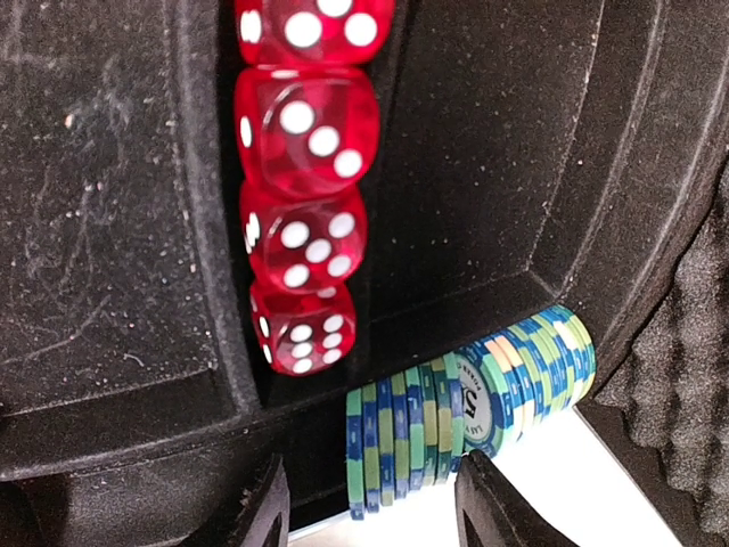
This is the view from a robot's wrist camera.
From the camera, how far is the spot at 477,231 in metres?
Roughly 0.097 meters.
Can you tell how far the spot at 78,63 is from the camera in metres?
Close to 0.036 meters.
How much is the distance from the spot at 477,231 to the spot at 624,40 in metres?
The distance is about 0.066 meters.
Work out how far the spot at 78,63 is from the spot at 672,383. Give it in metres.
~0.180 meters
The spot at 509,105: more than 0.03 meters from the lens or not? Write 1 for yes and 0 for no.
1
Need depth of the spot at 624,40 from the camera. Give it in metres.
Close to 0.071 meters.
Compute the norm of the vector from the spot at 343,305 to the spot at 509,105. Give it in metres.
About 0.057 meters, straight-line.
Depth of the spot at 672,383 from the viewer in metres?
Depth: 0.108 meters.
